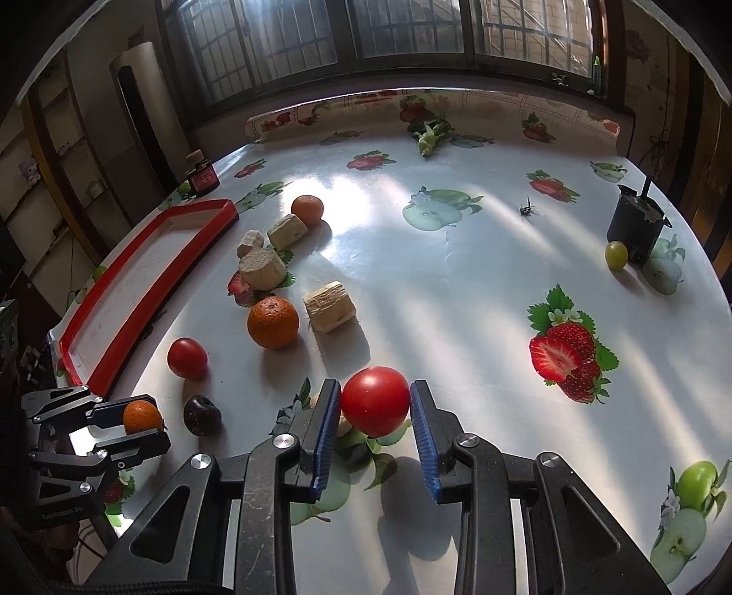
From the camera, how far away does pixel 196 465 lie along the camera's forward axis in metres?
0.06

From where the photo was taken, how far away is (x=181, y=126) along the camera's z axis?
1368 mm

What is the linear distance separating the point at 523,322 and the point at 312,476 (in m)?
0.17

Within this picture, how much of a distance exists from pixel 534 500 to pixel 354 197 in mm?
327

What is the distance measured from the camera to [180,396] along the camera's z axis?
0.18m

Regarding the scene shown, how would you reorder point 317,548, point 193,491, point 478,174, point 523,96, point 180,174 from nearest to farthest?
point 193,491 → point 317,548 → point 478,174 → point 523,96 → point 180,174

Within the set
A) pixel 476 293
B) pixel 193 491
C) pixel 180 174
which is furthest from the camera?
pixel 180 174

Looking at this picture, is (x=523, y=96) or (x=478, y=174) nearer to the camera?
(x=478, y=174)

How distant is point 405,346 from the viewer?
181mm

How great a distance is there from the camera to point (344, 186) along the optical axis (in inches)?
13.25

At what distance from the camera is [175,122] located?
1264 millimetres

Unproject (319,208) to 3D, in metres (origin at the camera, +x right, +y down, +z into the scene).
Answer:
(-0.055, -0.109, 0.269)

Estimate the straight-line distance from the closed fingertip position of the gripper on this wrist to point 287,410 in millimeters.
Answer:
69

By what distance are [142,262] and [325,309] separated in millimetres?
369

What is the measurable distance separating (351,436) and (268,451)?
0.08 metres

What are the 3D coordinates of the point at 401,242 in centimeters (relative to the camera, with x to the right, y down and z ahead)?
(2.5, -6.5, 24.7)

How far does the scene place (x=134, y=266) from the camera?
1.072 ft

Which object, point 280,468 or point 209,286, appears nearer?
point 280,468

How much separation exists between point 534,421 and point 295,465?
0.13 meters

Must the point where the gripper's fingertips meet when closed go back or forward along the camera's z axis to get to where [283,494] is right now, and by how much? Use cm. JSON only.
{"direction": "back", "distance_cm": 6.8}

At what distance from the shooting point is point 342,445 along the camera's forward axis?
146mm

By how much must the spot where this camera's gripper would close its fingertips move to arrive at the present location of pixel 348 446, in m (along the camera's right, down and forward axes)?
(-0.015, 0.037, 0.016)

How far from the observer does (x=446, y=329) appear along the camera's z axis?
18.4 cm

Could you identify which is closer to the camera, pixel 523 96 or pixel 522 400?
pixel 522 400

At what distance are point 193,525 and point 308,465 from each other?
0.127 feet

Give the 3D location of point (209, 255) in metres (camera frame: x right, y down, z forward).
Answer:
(-0.197, -0.072, 0.293)

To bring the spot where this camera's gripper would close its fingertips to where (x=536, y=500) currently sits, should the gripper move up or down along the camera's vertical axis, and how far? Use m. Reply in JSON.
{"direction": "down", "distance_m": 0.018}
